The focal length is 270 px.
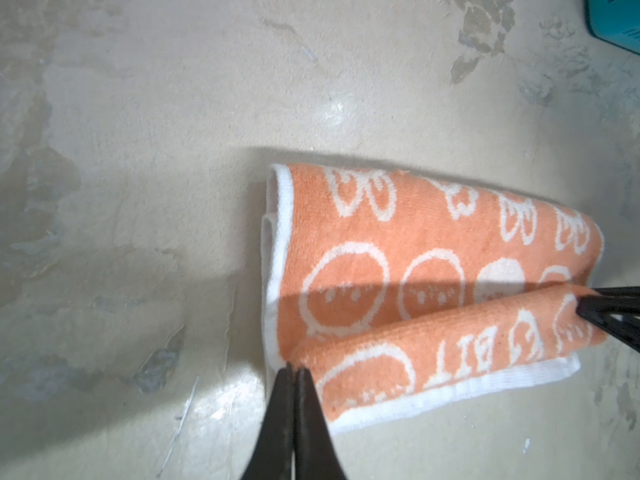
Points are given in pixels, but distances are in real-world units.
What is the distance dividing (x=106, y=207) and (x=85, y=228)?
0.011m

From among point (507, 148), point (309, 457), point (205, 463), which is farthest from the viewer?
point (507, 148)

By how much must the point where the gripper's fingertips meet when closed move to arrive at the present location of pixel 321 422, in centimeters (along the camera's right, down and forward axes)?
(1.0, -0.4, -2.4)

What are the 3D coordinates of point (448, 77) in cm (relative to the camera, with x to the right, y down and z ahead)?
(8.6, -10.3, 18.7)

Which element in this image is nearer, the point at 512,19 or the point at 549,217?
the point at 549,217

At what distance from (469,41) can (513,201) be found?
11.1 centimetres

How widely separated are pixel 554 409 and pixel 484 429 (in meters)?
0.081

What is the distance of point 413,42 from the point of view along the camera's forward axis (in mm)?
174

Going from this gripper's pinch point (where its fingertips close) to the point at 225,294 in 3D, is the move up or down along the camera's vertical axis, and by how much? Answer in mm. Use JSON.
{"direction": "up", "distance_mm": 25}

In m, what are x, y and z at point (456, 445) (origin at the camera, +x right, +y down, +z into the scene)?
(0.088, 0.125, 0.189)

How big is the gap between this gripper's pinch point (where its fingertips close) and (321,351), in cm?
1.5

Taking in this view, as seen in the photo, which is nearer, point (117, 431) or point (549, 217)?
point (117, 431)

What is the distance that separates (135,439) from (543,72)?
35.5 cm

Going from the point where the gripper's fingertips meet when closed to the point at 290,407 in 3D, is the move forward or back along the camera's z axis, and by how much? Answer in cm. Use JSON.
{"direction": "back", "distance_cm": 2.2}

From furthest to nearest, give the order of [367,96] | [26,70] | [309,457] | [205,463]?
[367,96]
[205,463]
[26,70]
[309,457]

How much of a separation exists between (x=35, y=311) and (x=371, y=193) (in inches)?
5.61

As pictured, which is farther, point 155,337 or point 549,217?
point 549,217

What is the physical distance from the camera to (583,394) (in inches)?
10.02

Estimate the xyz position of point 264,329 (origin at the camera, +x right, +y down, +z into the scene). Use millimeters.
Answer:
(-25, 37, 118)

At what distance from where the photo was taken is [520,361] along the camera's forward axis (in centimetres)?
17.6

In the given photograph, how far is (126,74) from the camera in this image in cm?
10.4

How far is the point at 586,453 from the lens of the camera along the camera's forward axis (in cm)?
25.5

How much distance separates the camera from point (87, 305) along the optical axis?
9.9 cm

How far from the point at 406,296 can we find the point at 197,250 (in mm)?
111

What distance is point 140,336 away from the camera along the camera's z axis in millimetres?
108

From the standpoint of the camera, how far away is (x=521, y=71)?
0.730 feet

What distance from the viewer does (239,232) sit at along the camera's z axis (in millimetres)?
125
